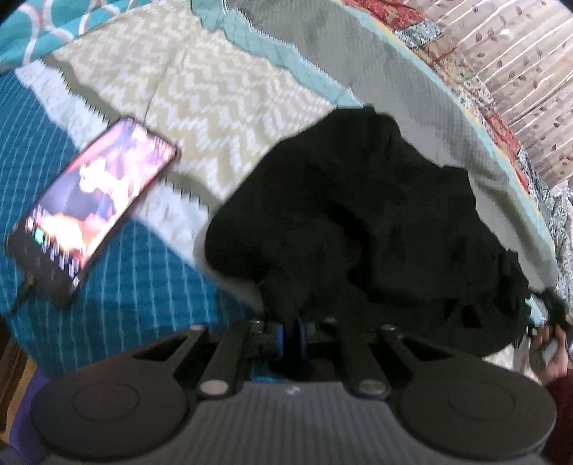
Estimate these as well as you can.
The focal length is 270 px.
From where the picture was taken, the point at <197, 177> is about 22 centimetres away.
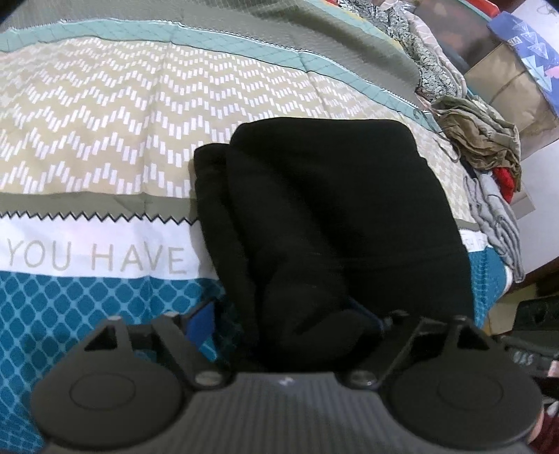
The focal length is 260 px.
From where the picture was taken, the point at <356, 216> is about 15 centimetres away.
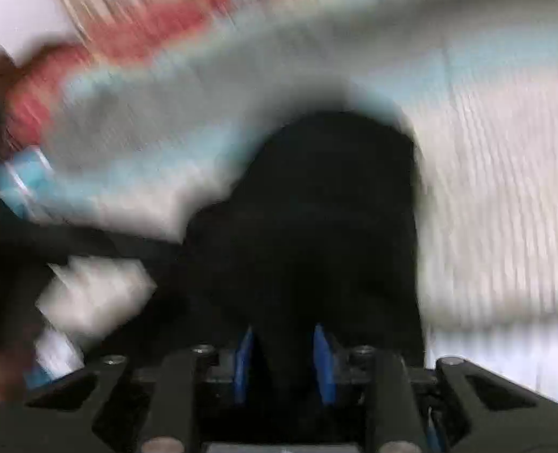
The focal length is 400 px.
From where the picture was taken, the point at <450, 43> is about 43 centimetres away.
